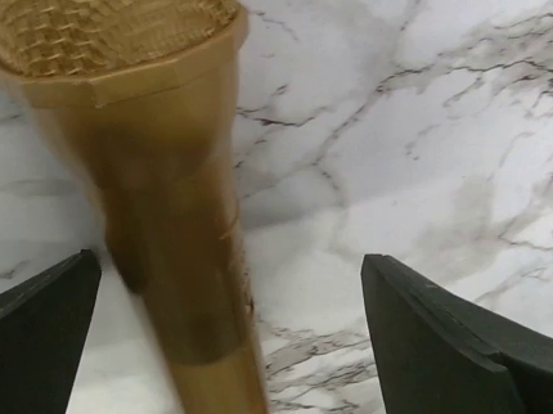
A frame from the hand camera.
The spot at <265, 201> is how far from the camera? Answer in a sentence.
From the viewpoint of this photo, the spot at <265, 201> is 162 mm away.

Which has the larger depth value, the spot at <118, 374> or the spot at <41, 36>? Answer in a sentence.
Of the spot at <118, 374> and the spot at <41, 36>, the more remote from the camera is the spot at <118, 374>.

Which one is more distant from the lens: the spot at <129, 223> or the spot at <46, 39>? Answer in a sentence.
Of the spot at <129, 223> and the spot at <46, 39>, the more distant from the viewpoint is the spot at <129, 223>.

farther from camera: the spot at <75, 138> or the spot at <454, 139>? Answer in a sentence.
Between the spot at <454, 139> and the spot at <75, 138>, the one that lies farther from the camera is the spot at <454, 139>.

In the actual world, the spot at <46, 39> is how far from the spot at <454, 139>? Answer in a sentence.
distance from the spot at <46, 39> to the spot at <454, 139> is roughly 140 mm

